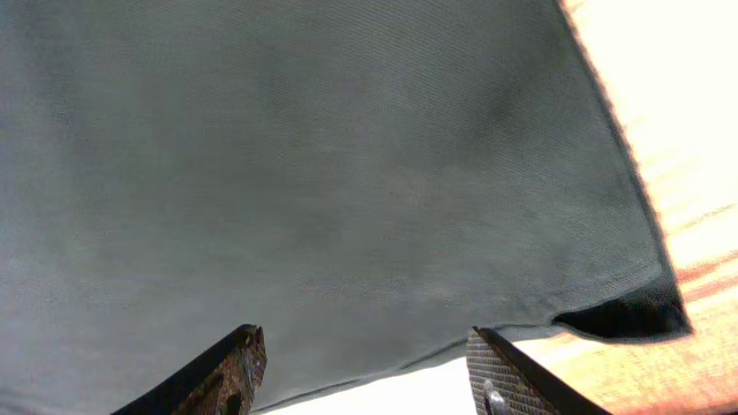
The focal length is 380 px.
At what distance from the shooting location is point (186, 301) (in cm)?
18.4

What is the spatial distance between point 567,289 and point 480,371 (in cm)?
7.9

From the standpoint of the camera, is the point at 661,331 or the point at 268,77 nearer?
the point at 268,77

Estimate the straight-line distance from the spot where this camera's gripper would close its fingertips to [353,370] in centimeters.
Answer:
11.8

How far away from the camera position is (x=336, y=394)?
21.6 centimetres

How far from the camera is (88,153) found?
14.0cm

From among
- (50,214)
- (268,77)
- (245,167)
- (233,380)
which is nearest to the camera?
(233,380)

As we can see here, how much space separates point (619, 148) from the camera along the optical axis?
4.40 inches

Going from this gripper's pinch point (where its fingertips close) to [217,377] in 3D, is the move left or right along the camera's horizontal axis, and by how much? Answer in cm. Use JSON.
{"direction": "left", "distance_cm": 2.7}

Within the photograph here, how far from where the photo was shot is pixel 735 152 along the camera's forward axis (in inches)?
4.25

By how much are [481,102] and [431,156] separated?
2.3 cm

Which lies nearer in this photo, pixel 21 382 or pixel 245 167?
pixel 245 167

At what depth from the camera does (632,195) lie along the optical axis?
0.393 feet

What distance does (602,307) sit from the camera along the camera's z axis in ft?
0.490

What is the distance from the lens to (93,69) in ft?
0.392

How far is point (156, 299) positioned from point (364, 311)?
106 millimetres

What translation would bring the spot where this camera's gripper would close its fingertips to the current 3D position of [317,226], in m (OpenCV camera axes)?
(-0.018, -0.027, 0.050)

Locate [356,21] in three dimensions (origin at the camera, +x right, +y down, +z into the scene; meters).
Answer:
(-0.002, -0.050, 0.101)

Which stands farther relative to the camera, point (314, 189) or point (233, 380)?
point (314, 189)

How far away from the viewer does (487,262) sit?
144 millimetres

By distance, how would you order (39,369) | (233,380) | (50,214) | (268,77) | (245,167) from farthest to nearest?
1. (39,369)
2. (50,214)
3. (245,167)
4. (268,77)
5. (233,380)

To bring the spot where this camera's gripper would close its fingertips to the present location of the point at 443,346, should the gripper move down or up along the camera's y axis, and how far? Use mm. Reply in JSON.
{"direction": "down", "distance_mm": 32}

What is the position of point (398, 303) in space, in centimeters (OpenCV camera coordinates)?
(1.4, 4.3, 16.4)

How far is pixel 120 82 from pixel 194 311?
11.6 centimetres

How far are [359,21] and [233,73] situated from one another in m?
0.042

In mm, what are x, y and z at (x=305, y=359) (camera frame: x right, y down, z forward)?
(-32, 82, 199)

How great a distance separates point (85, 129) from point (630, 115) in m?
0.179
